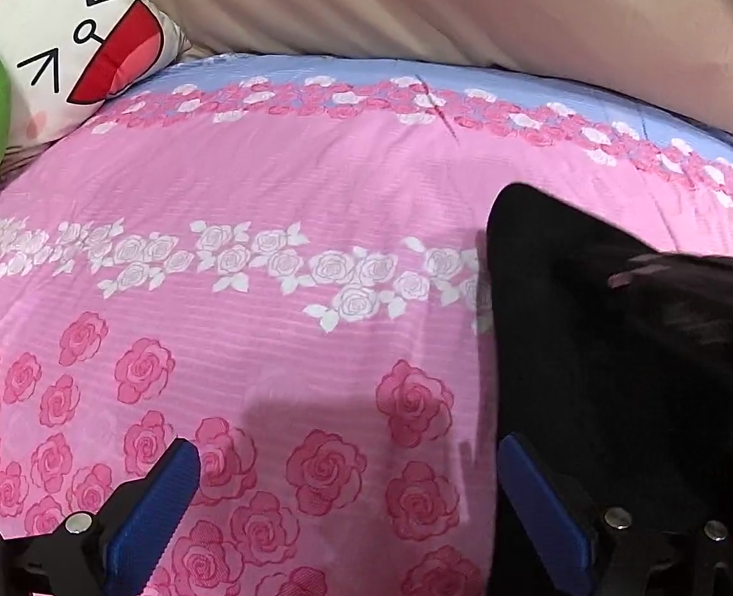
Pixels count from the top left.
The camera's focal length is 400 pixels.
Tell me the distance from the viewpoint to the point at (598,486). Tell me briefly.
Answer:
Close to 133 mm.
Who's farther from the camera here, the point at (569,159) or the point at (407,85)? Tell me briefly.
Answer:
The point at (407,85), it's more distant.
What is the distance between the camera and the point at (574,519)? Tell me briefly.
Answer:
I'd say 66 mm.
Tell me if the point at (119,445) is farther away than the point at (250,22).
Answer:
no
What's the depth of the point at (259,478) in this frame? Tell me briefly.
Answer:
Roughly 148 mm.
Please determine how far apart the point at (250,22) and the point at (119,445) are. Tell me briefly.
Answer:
The distance is about 572 mm.
